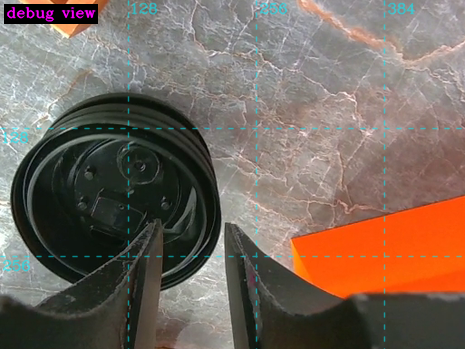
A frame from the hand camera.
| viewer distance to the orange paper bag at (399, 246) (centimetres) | 21.2 |
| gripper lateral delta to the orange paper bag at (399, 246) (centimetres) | right by 12.4 |
